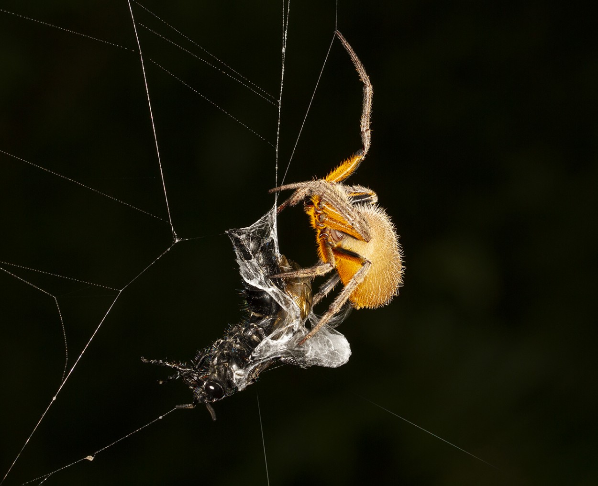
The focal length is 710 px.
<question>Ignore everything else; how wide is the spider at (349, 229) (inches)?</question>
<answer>approximately 0.5 in</answer>
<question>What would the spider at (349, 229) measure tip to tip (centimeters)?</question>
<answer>approximately 3.3 cm</answer>
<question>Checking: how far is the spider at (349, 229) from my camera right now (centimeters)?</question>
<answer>approximately 8.3 cm</answer>
